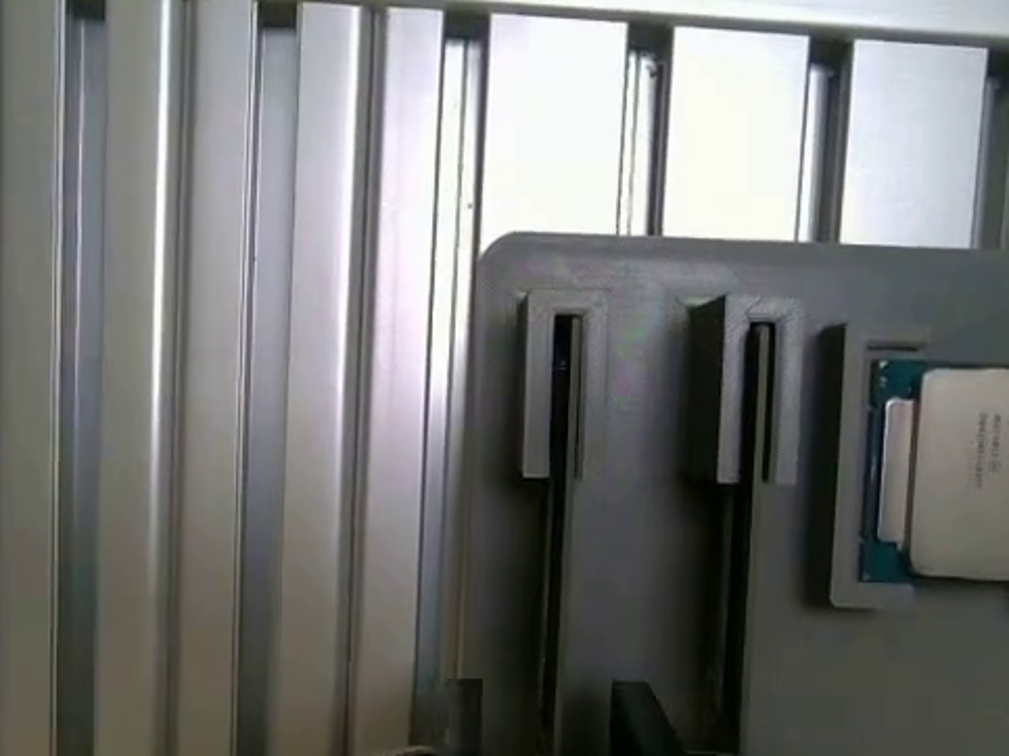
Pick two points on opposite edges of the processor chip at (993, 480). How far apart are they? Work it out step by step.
True size ≈ 4.2 cm
Opposite edges: (989, 578), (998, 367)
Size in the image = √((998 − 989)² + (578 − 367)²) = 211 px
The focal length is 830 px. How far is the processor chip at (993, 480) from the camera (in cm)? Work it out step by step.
Depth = focal length × true size ÷ size in the image = 830 × 4.2 ÷ 211 = 16.5 cm
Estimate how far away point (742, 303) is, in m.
0.149
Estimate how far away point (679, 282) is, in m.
0.172
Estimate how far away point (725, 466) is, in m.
0.152
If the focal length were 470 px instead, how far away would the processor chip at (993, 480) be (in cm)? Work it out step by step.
Depth = focal length × true size ÷ size in the image = 470 × 4.2 ÷ 211 = 9.4 cm
